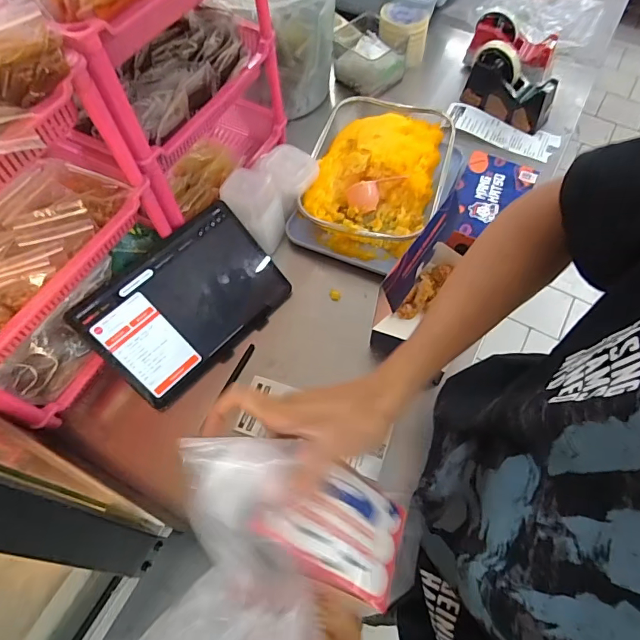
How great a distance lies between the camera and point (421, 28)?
85.4 centimetres

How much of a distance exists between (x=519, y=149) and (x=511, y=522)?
0.70m

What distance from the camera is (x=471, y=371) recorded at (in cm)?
50.6

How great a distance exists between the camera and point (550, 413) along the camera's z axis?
30.4 centimetres

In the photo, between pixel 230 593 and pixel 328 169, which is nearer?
pixel 230 593

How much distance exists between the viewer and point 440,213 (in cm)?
54.4

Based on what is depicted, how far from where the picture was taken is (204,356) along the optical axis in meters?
0.63

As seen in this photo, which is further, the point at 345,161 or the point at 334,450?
the point at 345,161

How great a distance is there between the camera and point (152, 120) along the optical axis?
0.53 m

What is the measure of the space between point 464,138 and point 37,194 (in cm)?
66.6

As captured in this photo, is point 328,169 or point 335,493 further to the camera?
point 328,169

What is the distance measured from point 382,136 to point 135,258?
17.26 inches

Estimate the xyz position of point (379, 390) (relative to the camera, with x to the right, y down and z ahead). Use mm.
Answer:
(46, 53, 341)

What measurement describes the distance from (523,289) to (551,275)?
0.04 m

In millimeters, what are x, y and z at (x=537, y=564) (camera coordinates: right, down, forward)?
(143, 160, 289)

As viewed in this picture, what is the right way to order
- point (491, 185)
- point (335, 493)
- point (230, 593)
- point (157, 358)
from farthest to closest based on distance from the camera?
1. point (491, 185)
2. point (157, 358)
3. point (335, 493)
4. point (230, 593)

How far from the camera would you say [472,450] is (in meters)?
0.42

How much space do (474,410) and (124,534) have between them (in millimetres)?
347

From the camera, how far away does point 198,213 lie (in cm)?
64.4

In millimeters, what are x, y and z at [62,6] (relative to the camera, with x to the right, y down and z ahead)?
(-223, -274, 407)

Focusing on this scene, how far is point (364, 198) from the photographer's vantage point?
733 mm

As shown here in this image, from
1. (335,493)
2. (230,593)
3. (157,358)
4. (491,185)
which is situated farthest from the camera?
(491,185)

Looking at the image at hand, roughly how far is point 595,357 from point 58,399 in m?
0.58
